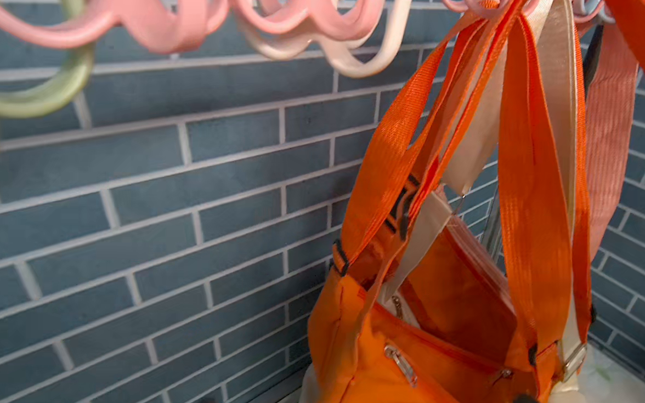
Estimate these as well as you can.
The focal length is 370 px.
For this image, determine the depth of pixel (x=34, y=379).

35.7 centimetres.

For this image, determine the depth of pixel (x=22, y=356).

34.3 centimetres.

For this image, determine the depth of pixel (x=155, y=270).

37.0 centimetres.

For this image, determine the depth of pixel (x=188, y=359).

44.9 centimetres.

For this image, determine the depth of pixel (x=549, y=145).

21.7 centimetres.

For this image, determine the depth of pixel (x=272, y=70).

33.9 centimetres.

